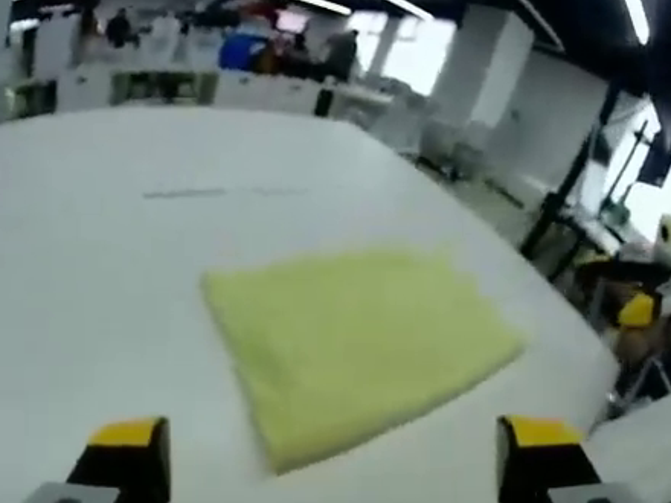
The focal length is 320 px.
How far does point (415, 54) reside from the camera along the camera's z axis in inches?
216.59

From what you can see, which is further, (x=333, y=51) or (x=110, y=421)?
(x=333, y=51)

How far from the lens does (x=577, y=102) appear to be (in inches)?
130.56

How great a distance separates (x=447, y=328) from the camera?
372 millimetres

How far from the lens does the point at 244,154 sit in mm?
646

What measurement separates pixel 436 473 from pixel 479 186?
196.76 inches

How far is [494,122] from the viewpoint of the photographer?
3.89 meters

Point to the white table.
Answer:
(14, 308)

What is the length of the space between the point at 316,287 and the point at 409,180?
0.55 m

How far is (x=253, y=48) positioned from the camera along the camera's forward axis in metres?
2.05

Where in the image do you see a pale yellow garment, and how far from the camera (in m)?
(356, 342), 0.313 m

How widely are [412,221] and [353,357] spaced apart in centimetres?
37.3

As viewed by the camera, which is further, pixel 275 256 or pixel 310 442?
pixel 275 256

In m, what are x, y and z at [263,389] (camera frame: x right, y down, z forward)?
(-0.059, 0.111, 0.241)

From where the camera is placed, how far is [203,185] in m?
0.49

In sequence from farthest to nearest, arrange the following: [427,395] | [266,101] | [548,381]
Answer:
[266,101]
[548,381]
[427,395]

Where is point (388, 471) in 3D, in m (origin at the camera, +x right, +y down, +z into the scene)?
(0.043, 0.173, 0.211)

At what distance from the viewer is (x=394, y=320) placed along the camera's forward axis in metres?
0.36

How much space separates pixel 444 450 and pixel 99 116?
104.2 centimetres
